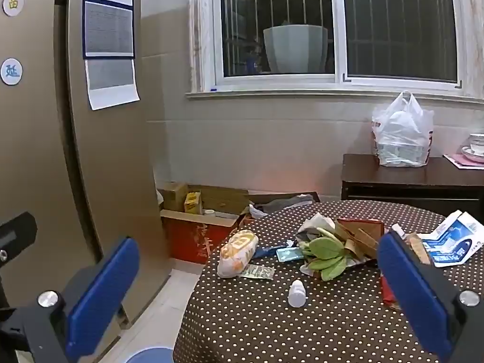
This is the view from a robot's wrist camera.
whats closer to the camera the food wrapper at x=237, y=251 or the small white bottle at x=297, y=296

the small white bottle

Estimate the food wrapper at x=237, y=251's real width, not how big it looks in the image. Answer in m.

about 0.050 meters

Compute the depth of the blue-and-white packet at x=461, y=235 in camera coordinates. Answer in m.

about 0.441 meters

